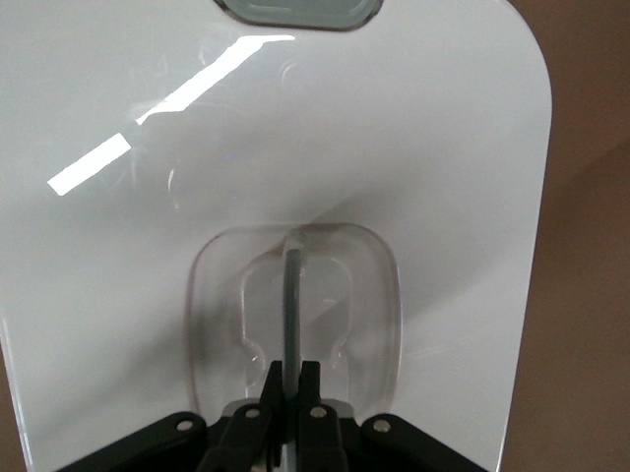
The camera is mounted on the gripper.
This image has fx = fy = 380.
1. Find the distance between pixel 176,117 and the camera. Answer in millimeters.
About 223 mm.
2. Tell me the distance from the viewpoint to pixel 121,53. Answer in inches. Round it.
About 9 in.
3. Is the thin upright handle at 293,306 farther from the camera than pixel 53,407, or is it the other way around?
Pixel 53,407.
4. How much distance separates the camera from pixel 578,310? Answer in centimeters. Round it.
About 38 cm.
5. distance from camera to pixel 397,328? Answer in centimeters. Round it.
About 27 cm.
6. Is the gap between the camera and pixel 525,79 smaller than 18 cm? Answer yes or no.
No.
